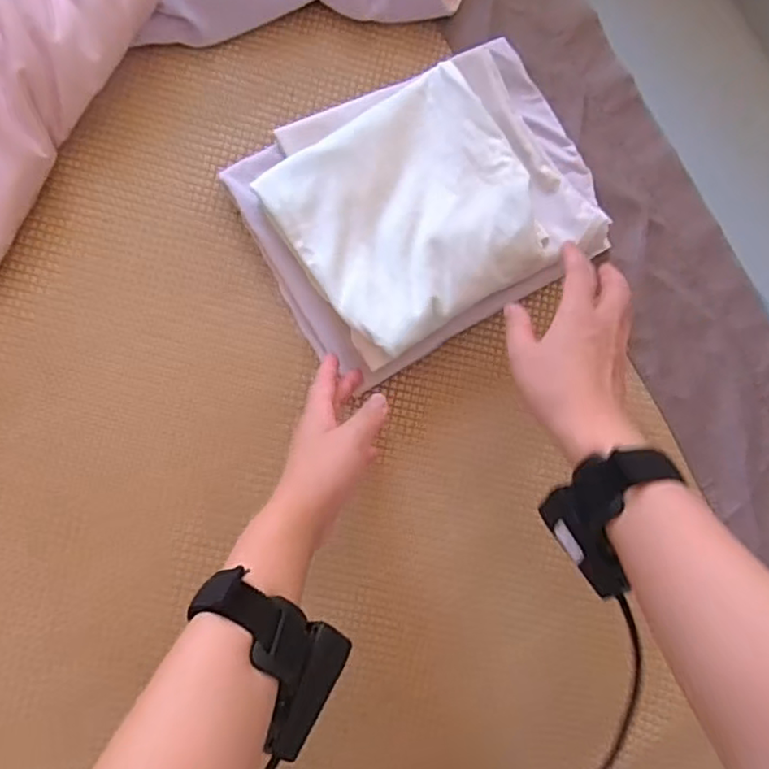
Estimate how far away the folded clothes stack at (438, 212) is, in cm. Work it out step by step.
Endpoints: (280, 291), (562, 125)
Real size: about 25.1 cm
Size in pixels = sqrt((562 - 280)^2 + (291 - 125)^2) = 327 px
Focal length: about 630 px
Depth = focal length * real size / size in pixels = 630 * 25.1 / 327 = 48.4 cm
